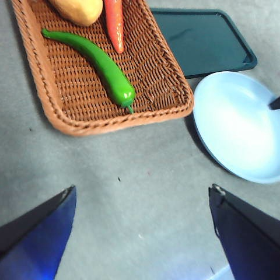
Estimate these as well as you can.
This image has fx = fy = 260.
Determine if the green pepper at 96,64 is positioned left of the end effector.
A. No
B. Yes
B. Yes

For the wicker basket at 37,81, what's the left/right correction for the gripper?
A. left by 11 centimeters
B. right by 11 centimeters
A. left by 11 centimeters

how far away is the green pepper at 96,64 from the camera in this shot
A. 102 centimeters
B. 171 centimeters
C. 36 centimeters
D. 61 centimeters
C. 36 centimeters

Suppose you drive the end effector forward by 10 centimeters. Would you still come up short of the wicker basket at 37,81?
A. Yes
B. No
A. Yes

